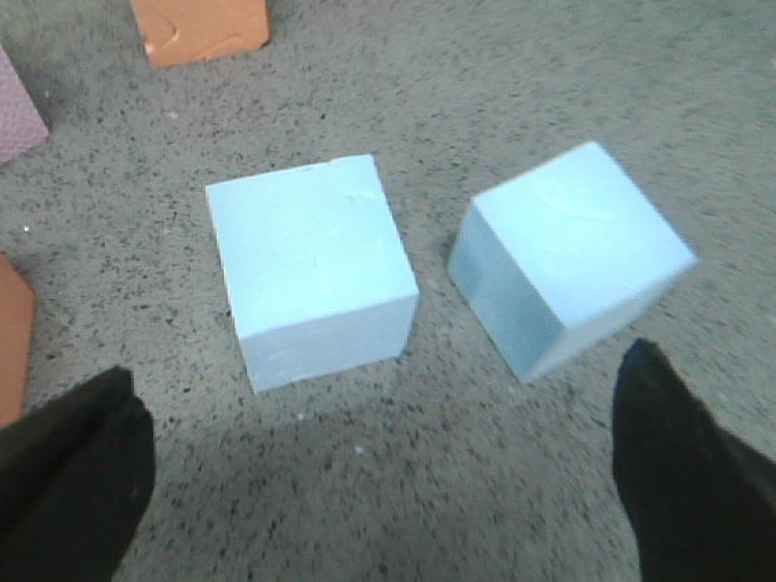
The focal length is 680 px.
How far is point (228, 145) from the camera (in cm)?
31.2
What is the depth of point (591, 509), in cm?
25.6
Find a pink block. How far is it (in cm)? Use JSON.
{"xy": [0, 122], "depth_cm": 28.0}
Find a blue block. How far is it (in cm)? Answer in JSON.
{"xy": [322, 288], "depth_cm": 22.1}
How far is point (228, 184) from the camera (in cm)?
23.5
